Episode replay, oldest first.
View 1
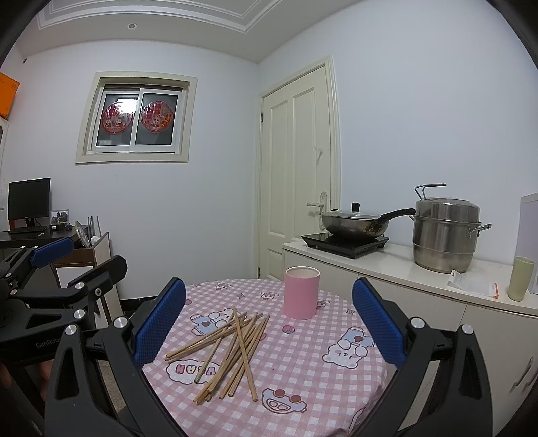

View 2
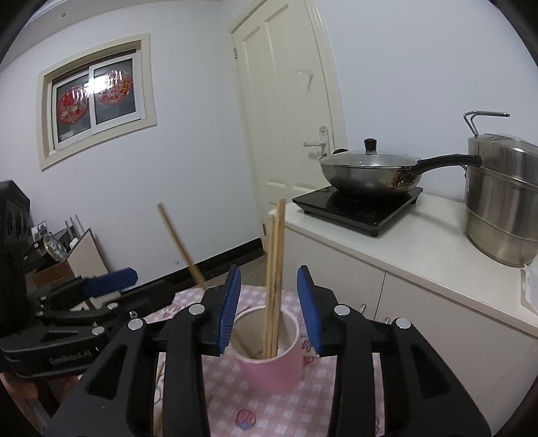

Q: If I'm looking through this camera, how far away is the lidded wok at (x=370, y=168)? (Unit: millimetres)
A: 415 mm
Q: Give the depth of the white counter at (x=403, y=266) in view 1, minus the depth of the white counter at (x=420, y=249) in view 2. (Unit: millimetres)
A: 258 mm
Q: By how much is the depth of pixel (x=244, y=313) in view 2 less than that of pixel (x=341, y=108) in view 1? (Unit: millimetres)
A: 915 mm
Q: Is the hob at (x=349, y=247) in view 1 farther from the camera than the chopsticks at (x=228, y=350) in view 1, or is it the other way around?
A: the hob
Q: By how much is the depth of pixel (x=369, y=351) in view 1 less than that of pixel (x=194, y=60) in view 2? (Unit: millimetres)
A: 913 mm
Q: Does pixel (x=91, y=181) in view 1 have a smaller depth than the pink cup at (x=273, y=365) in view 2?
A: no
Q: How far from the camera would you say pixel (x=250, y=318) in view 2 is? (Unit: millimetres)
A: 227 mm
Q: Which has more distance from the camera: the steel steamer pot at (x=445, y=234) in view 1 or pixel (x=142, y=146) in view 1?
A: pixel (x=142, y=146) in view 1
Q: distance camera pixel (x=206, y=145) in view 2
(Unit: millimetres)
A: 1475 mm
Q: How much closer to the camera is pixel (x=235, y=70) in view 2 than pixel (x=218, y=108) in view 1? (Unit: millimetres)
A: 394 mm
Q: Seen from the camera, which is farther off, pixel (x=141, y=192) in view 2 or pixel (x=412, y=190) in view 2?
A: pixel (x=141, y=192) in view 2
